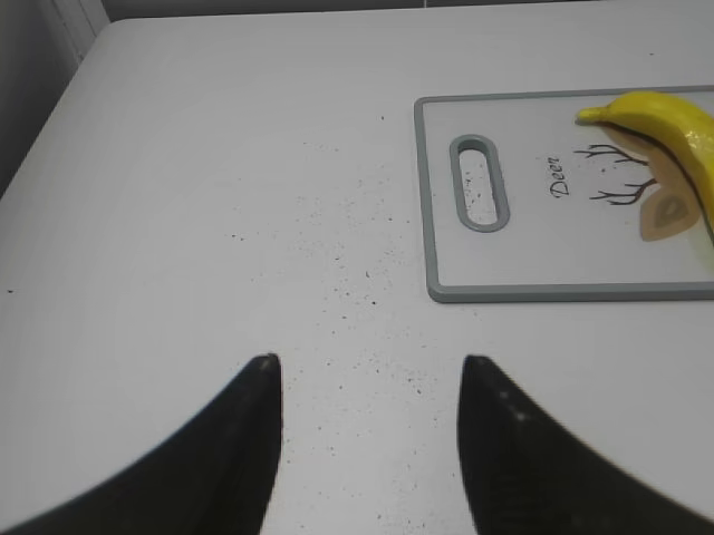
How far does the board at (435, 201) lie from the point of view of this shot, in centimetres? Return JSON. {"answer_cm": 45.0}
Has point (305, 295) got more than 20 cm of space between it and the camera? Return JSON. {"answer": true}
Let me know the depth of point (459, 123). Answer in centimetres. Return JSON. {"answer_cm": 51.1}
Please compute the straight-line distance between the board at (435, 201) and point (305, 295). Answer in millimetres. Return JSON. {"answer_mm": 136}
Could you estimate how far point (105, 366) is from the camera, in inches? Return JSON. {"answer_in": 14.5}
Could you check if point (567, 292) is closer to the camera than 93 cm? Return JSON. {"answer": true}
